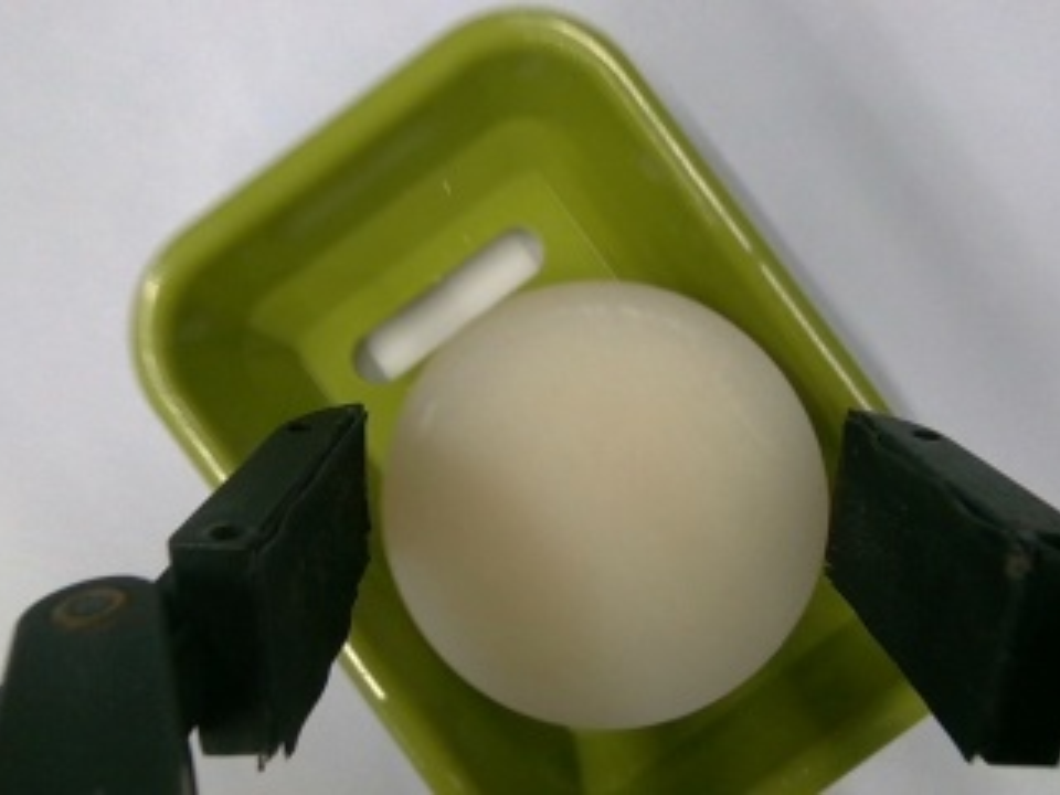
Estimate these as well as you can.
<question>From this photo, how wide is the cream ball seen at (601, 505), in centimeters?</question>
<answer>5.3 cm</answer>
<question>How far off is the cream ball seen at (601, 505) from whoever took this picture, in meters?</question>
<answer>0.098 m</answer>
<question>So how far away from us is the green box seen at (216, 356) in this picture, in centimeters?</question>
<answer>12.1 cm</answer>
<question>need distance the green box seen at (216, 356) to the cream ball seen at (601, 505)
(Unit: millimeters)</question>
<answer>70 mm</answer>
